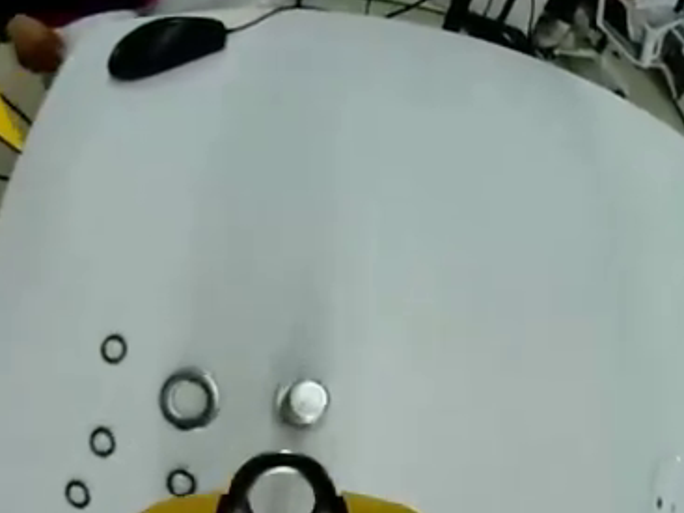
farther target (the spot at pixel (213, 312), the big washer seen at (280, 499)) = The spot at pixel (213, 312)
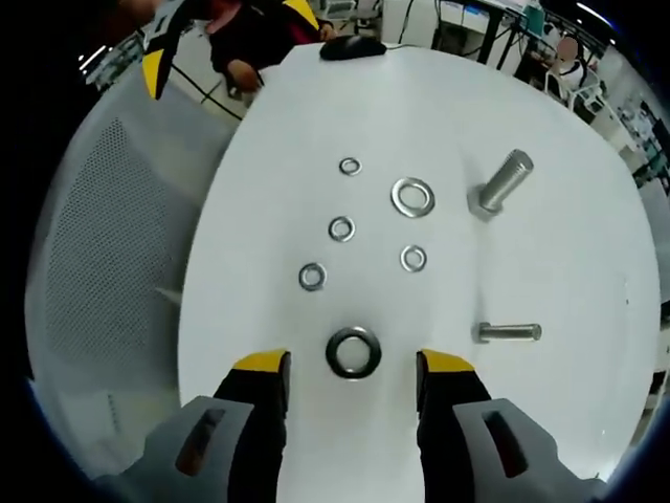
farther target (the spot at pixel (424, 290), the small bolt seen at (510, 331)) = The spot at pixel (424, 290)
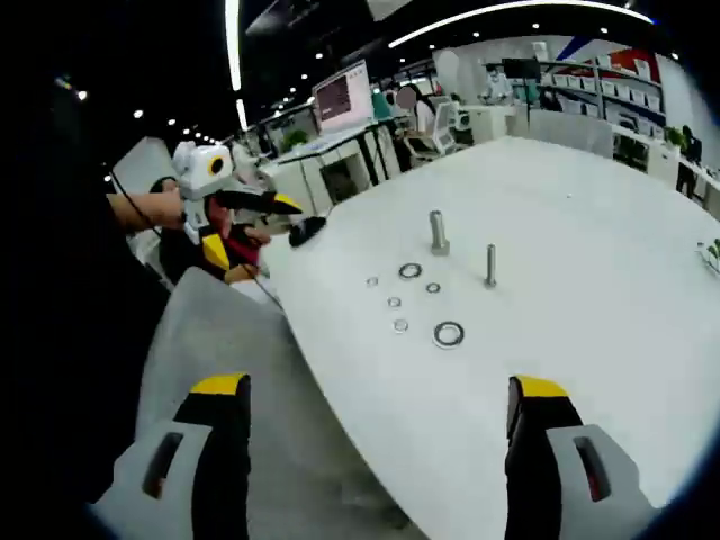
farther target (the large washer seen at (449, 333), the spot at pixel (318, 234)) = The spot at pixel (318, 234)
